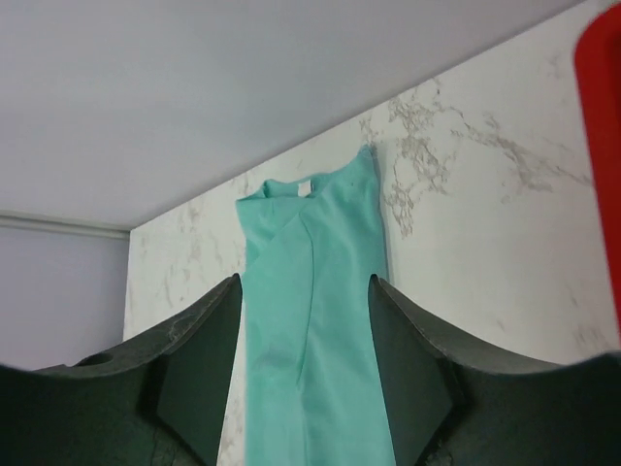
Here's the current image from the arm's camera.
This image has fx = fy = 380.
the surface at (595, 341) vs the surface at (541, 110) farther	The surface at (541, 110).
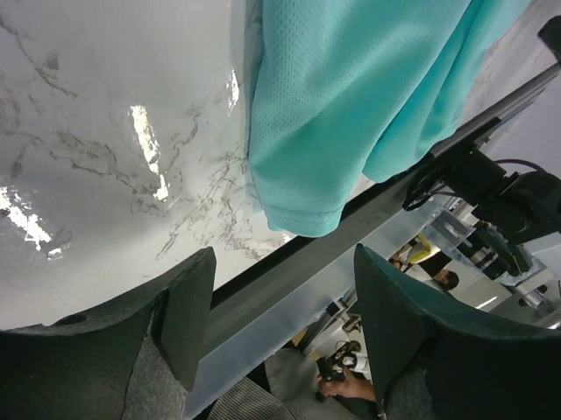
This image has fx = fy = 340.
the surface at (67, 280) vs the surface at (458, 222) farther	The surface at (458, 222).
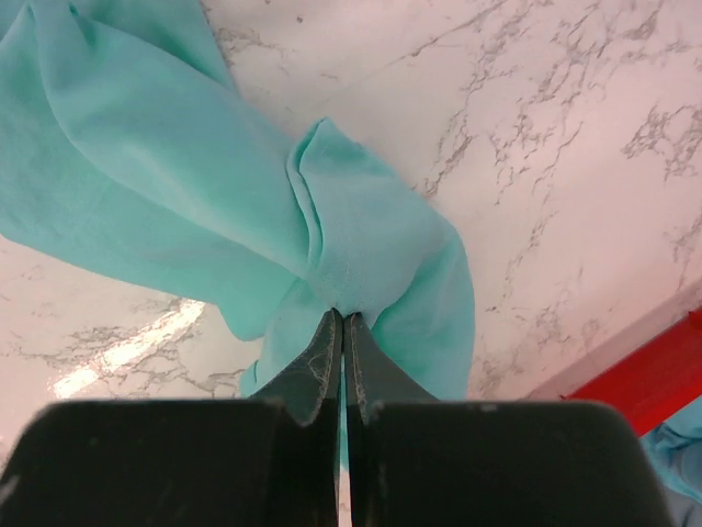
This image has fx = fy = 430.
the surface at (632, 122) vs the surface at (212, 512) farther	The surface at (632, 122).
